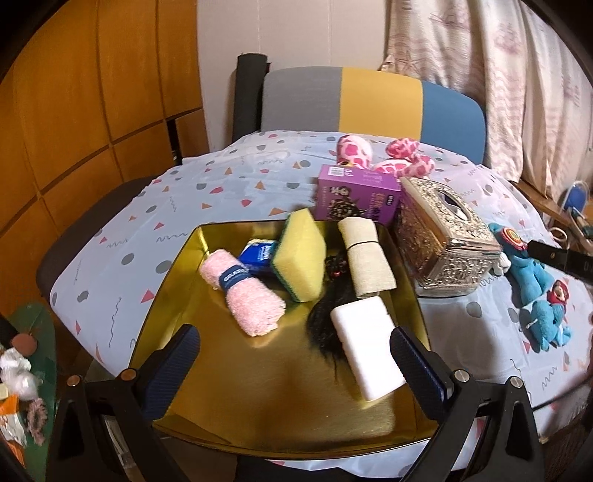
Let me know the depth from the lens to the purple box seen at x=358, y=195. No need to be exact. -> 30 cm.
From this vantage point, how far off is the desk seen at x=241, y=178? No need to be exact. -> 53 cm.
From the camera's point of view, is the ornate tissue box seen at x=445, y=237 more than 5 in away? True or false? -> True.
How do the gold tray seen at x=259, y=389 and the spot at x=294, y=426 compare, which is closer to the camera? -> The spot at x=294, y=426.
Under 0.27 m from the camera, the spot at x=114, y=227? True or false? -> False.
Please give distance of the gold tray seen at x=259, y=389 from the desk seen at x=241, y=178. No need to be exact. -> 48 cm.
